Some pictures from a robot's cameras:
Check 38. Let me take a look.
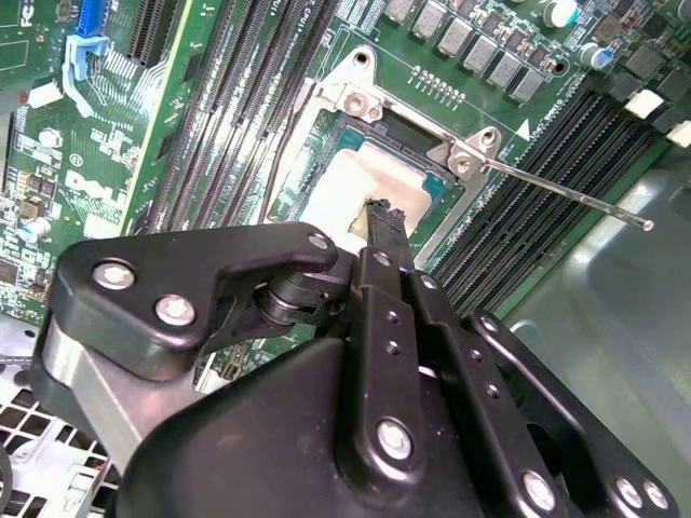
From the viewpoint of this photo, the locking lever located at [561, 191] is 123 mm away.
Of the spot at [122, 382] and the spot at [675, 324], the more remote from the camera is the spot at [675, 324].
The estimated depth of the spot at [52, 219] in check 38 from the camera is 185 mm.
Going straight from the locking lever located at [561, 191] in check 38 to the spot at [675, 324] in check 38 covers 63 mm.
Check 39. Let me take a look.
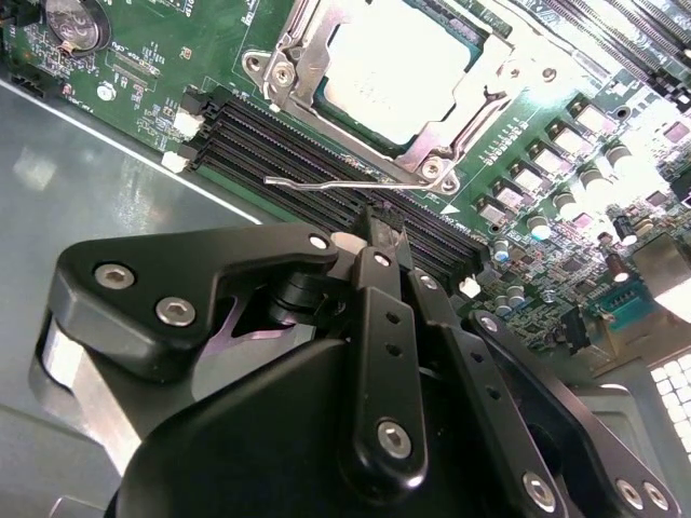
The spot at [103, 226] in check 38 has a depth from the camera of 186 mm.
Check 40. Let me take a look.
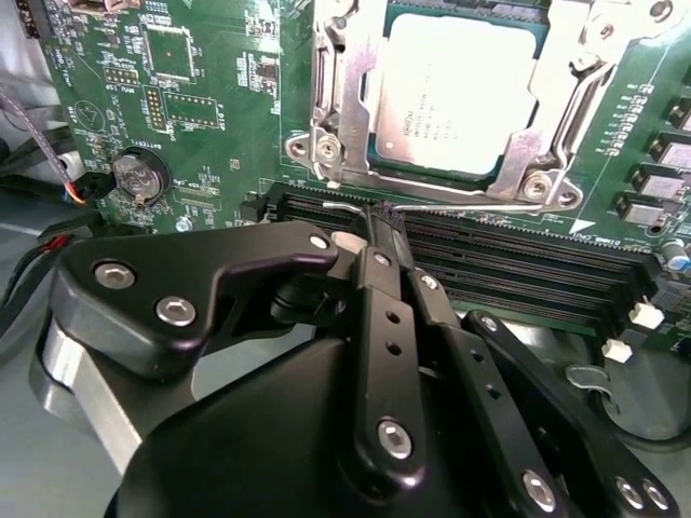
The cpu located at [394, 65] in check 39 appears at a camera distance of 150 mm.
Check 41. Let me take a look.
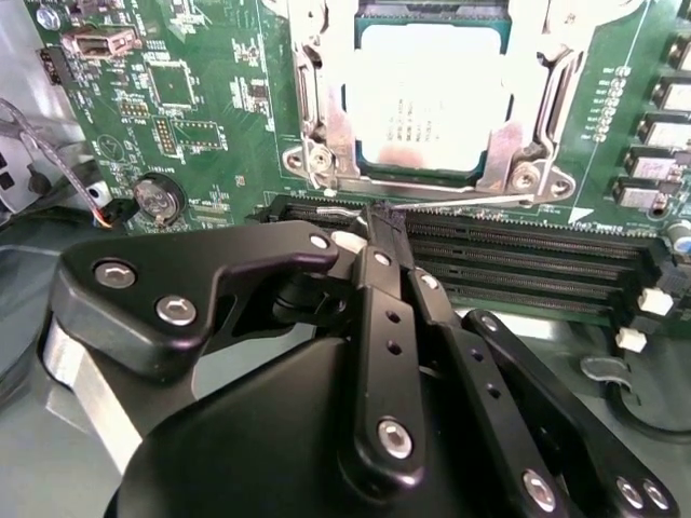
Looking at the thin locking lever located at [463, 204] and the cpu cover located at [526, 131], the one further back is the thin locking lever.
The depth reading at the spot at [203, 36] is 141 mm.
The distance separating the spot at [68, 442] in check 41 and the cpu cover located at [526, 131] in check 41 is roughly 184 mm.
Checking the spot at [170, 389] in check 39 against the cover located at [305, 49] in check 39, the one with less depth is the spot at [170, 389] in check 39.
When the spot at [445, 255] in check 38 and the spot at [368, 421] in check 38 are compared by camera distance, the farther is the spot at [445, 255] in check 38.
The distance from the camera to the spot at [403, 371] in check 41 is 79 mm.
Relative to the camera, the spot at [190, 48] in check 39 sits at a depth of 166 mm.
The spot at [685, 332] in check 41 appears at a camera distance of 167 mm.
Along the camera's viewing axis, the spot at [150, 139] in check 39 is 196 mm out.
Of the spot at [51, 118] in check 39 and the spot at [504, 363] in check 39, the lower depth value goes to the spot at [504, 363] in check 39.
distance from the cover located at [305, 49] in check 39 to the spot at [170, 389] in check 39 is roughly 128 mm
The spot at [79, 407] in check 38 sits 75 mm from the camera.
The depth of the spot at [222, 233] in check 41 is 99 mm.
